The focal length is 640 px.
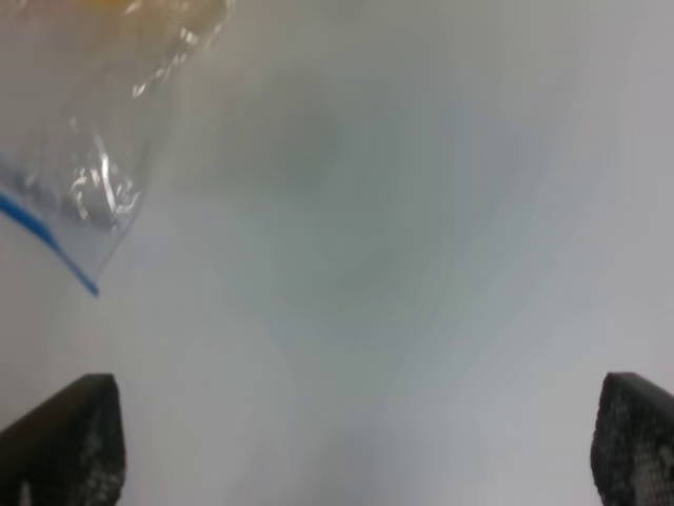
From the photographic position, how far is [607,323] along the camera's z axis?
0.352m

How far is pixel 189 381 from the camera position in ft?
1.240

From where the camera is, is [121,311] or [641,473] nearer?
[641,473]

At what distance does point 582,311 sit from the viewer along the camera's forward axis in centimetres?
35.2

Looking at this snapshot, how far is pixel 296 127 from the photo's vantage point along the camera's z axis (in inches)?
13.91

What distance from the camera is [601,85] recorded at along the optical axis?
1.106 ft

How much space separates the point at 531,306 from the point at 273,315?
144 millimetres

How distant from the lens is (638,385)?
0.110 metres

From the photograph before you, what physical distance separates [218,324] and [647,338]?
0.238 metres

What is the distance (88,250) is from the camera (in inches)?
14.72

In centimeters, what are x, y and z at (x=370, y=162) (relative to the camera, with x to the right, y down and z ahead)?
(1.7, -5.0, 35.1)

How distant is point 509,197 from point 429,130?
56 millimetres

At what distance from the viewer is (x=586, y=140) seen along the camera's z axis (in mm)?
341

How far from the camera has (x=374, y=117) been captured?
34.8 centimetres

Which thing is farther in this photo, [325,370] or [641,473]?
[325,370]

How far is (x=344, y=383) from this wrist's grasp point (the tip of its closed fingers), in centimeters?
25.2

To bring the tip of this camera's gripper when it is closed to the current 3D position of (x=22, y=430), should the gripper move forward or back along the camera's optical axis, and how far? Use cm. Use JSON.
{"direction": "back", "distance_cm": 2.5}

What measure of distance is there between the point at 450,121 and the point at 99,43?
19.7cm

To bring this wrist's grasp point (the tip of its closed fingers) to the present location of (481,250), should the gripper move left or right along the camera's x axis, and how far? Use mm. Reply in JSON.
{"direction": "right", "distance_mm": 75}

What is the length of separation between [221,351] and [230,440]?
5.3 cm

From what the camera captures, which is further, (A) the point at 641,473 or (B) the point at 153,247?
(B) the point at 153,247

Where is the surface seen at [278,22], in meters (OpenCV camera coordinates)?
(-0.033, -0.124, 0.346)

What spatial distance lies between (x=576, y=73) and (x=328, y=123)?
132mm

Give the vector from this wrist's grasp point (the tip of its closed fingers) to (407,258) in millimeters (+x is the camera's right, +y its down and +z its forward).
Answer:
(35, -27, 235)

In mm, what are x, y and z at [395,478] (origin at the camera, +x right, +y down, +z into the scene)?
(32, 129, 372)
